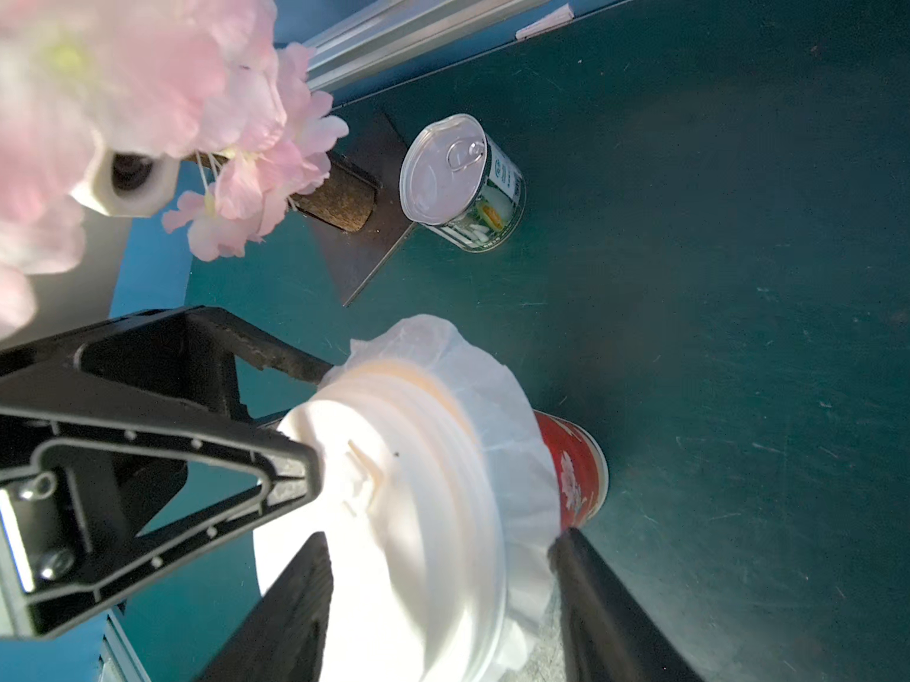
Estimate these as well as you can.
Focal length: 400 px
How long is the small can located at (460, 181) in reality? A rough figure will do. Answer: 10 centimetres
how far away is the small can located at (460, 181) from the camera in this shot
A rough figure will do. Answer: 27 centimetres
